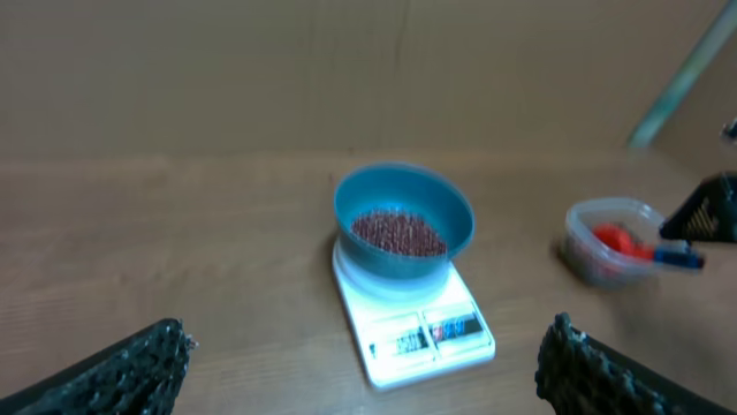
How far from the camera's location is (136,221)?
1.626 ft

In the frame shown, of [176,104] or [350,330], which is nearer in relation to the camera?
[350,330]

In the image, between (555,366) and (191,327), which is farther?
(191,327)

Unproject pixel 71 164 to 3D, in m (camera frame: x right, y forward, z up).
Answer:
(-0.450, 0.559, 0.067)

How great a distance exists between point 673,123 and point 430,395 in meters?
0.943

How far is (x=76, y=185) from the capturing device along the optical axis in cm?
53.0

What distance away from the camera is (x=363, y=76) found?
62.1cm

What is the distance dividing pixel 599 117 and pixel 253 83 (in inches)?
29.55

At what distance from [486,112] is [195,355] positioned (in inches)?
25.45

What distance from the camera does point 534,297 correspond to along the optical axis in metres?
0.506

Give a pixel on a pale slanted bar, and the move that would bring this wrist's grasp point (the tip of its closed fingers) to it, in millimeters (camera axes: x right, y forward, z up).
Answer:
[682,70], offset (691, 722, 338)

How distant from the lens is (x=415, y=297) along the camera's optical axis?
1.417 ft

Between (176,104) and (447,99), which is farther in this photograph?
(447,99)

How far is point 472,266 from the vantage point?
53.1 centimetres

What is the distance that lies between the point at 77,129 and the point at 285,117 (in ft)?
0.999

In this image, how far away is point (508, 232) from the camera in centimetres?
60.2

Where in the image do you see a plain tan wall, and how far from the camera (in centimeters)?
(230,80), 56.6 centimeters

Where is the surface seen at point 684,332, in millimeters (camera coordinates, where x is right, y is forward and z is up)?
(426, 501, -167)

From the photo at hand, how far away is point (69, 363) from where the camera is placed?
351mm
